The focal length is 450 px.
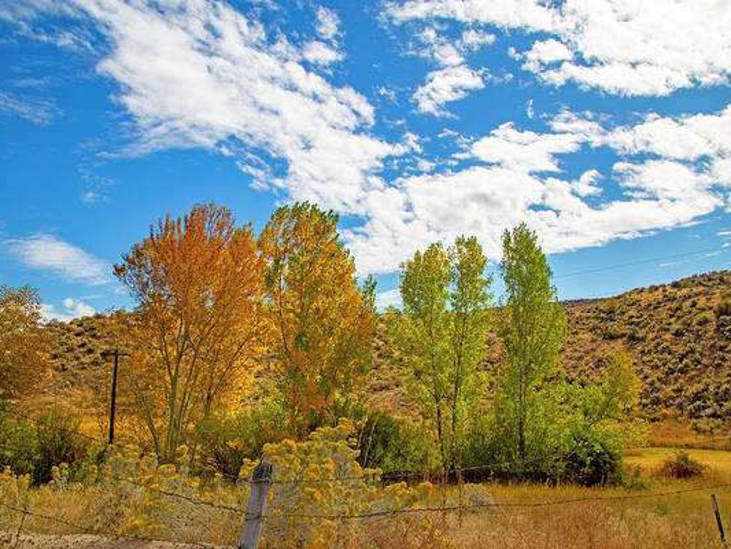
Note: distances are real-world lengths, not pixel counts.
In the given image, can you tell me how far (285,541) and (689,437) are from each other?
3221cm

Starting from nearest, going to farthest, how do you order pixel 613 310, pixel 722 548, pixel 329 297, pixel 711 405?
pixel 722 548 < pixel 329 297 < pixel 711 405 < pixel 613 310

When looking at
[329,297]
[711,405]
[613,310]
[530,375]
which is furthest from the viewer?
[613,310]

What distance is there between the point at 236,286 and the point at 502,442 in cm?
1205

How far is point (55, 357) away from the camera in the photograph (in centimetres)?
4588

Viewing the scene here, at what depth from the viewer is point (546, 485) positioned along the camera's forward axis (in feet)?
46.1

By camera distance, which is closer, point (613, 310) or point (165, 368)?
point (165, 368)

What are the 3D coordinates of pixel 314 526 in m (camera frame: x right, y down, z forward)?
(-0.63, 3.12, 5.49)

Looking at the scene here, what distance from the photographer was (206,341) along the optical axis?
17194mm

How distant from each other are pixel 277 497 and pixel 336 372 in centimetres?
999

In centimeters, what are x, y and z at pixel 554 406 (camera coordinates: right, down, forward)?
(731, 513, 1746)

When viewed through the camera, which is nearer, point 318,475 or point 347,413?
point 318,475

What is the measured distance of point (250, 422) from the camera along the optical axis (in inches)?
693

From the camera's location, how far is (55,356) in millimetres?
45971

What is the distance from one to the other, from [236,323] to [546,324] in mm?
11922

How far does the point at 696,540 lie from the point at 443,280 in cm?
1116

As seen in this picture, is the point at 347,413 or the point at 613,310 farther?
the point at 613,310

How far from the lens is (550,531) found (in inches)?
277

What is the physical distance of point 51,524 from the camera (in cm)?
676

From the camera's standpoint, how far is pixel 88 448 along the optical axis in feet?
45.9

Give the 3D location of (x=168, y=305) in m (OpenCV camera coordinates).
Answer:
(-6.82, 1.07, 15.16)

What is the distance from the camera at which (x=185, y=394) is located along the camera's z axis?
1576 cm

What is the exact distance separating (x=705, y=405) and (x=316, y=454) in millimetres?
37216
